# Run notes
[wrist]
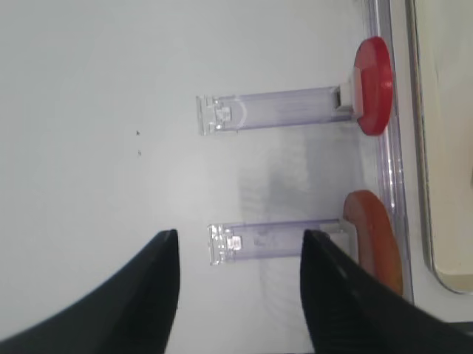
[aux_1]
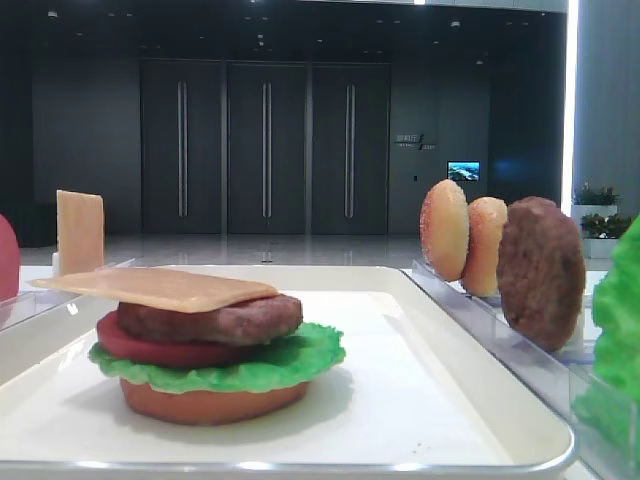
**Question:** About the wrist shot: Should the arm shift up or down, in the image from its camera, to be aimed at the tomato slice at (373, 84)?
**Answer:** Go up.

